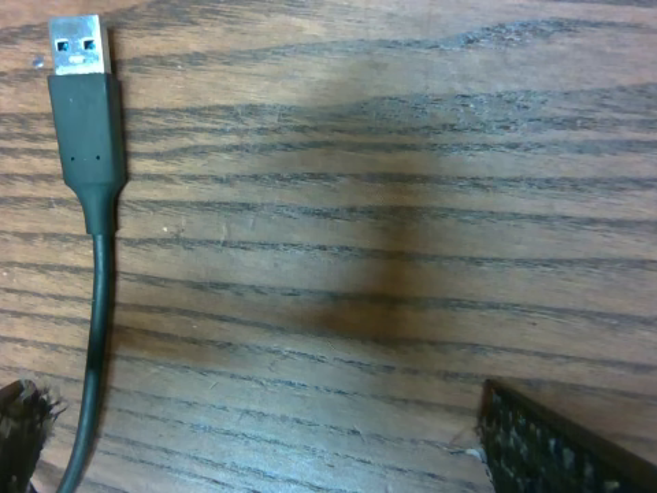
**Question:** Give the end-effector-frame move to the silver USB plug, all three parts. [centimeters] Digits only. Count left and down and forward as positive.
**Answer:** (4.3, -7.3, 3.7)

